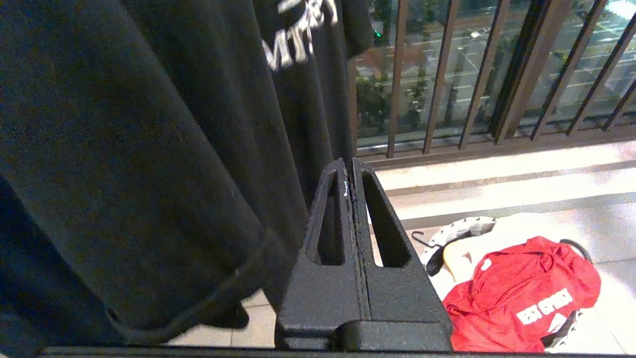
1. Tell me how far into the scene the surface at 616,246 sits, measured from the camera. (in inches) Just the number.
45.1
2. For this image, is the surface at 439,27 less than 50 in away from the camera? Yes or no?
Yes.
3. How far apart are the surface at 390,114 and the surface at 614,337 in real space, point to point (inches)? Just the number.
37.9
